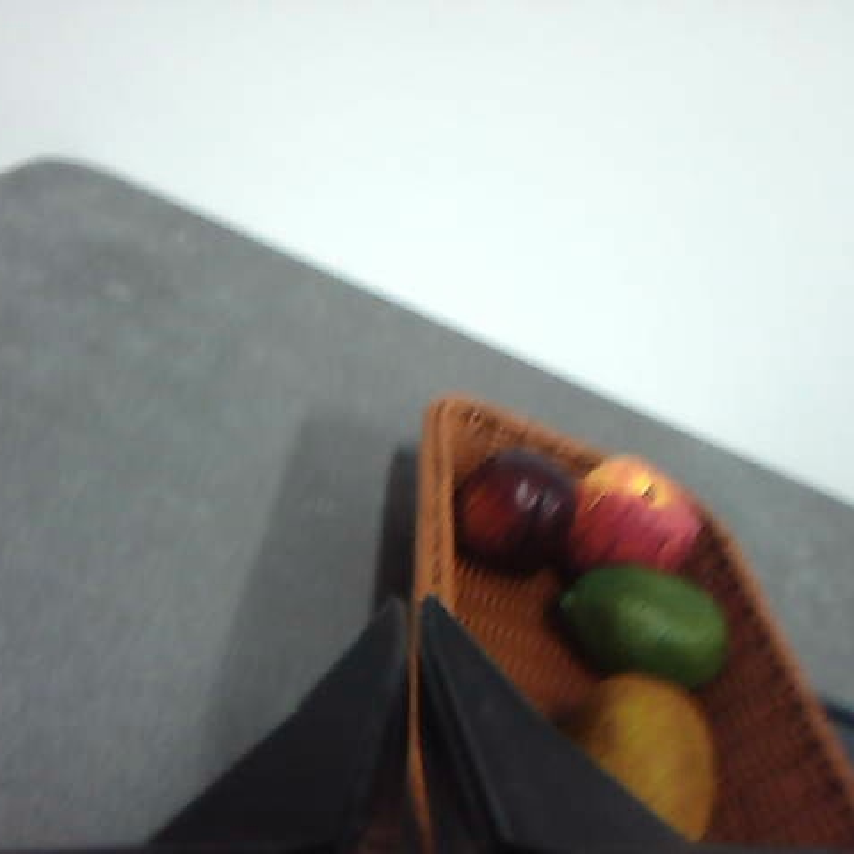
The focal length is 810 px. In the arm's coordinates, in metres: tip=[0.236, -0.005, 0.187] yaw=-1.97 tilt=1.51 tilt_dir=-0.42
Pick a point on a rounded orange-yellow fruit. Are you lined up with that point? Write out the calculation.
Rounded orange-yellow fruit: at (652, 751)
Going straight down, the gripper lands: below the image
Error right in the image ~ 0.136 m
Error up in the image ~ 0.120 m
Image right, in the arm's axes = (cos(yaw), sin(yaw)) = (cos(-1.97), sin(-1.97)) = (-0.389, -0.921)
Image up, in the arm's axes = (-sin(yaw), cos(yaw)) = (0.921, -0.389)
Move = error right * image right + error up * image up = 0.136 * (-0.389, -0.921) + 0.120 * (0.921, -0.389) = (0.058, -0.172) m
Goal = tip + move = (0.236, -0.005) + (0.058, -0.172) = (0.294, -0.177) m
Distance to move = sqrt(0.058**2 + (-0.172)**2) = 0.182 m
Lined up (within 0.02 m)? 0.182 >= 0.02, so no
